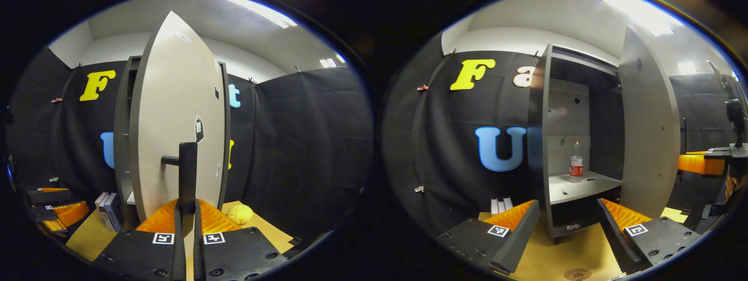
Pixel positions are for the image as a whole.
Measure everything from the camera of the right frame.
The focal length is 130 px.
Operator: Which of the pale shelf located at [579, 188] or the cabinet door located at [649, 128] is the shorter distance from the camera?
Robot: The cabinet door.
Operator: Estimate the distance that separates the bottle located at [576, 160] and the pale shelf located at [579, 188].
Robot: 148 mm.
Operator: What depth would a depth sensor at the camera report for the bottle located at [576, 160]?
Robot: 558 mm.
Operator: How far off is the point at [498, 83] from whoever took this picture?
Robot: 709 mm.
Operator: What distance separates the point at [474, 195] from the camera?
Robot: 590 mm.
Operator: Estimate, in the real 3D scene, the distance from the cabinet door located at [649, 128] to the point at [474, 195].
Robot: 1025 mm.
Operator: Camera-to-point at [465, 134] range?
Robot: 603 mm.
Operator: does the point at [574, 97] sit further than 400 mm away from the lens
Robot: Yes.
